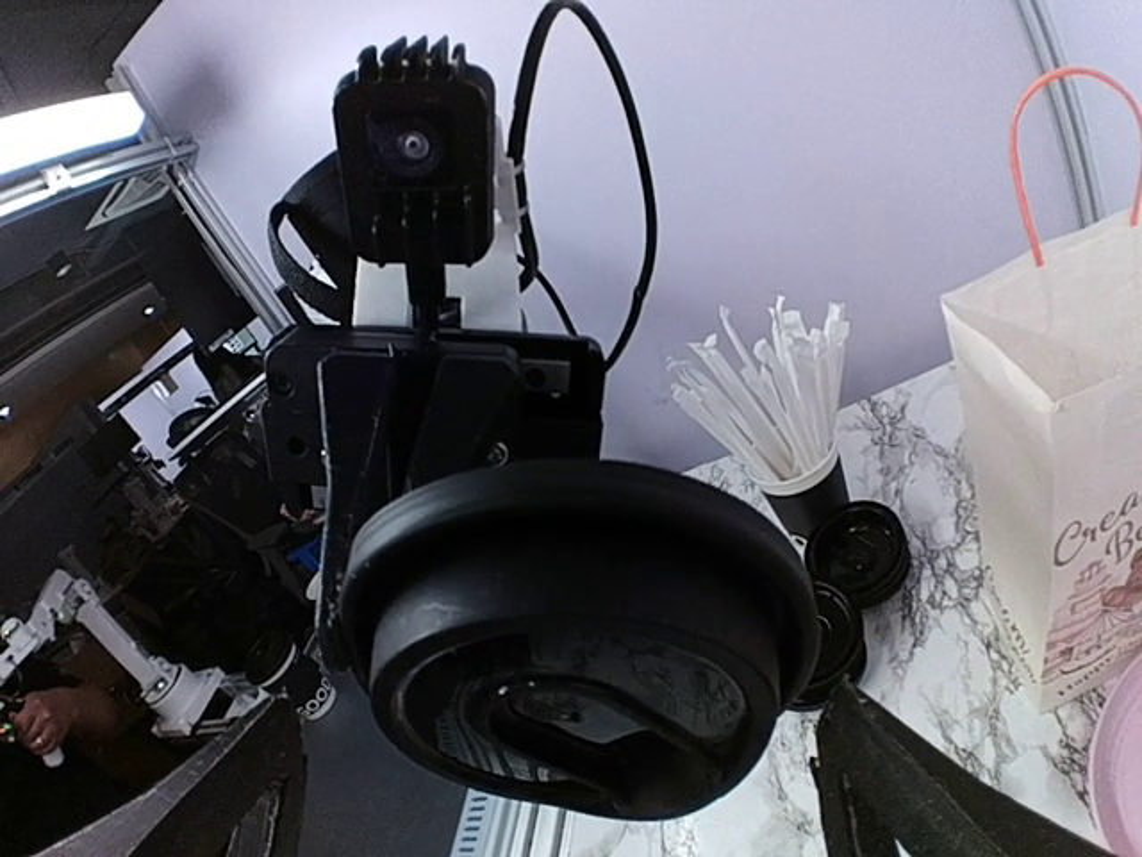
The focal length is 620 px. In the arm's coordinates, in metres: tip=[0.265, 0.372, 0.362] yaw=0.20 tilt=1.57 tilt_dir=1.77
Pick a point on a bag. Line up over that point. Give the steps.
Bag: pixel (1044, 331)
Where the gripper would land: (563, 736)
Offset right in the picture: about 0.247 m
Offset up in the picture: about 0.200 m
Picture right, in the arm's axes = (cos(yaw), sin(yaw)) = (cos(0.20), sin(0.20)) = (0.980, 0.199)
Picture up, in the arm's axes = (-sin(yaw), cos(yaw)) = (-0.199, 0.980)
Move = offset right * picture right + offset up * picture up = 0.247 * (0.980, 0.199) + 0.200 * (-0.199, 0.980) = (0.202, 0.245) m
Goal = tip + move = (0.265, 0.372) + (0.202, 0.245) = (0.467, 0.617) m
Length of the move = sqrt(0.202^2 + 0.245^2) = 0.318 m
Lined up to begin with (within 0.02 m)? 0.318 >= 0.02, so no
